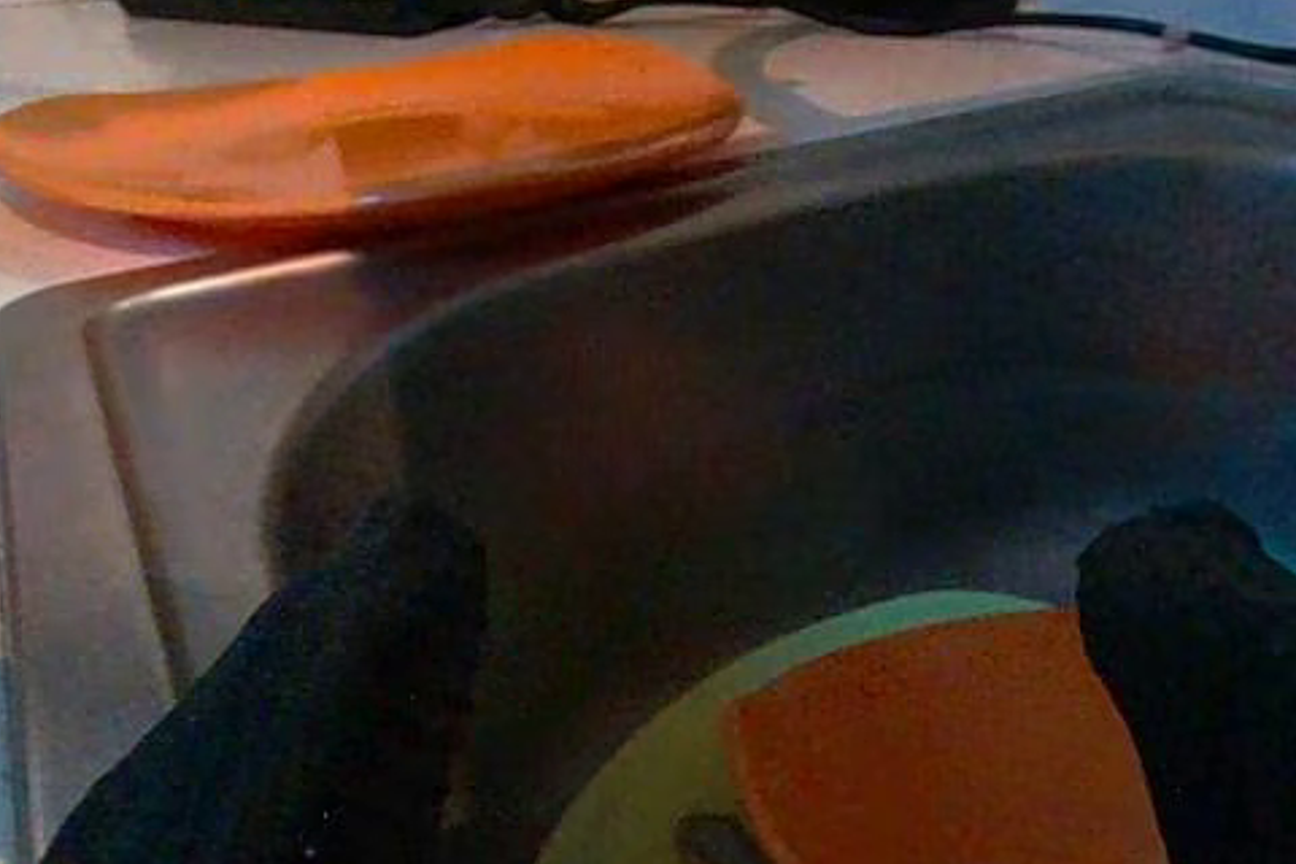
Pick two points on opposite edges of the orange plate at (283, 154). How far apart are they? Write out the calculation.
Physical span ≈ 21.7 cm
Endpoints: (17, 189), (738, 96)
Span in pixels = sqrt((738 - 17)^2 + (189 - 96)^2) = 727 px
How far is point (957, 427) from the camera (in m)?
0.38
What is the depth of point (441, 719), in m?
0.09
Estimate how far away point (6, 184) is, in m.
0.36
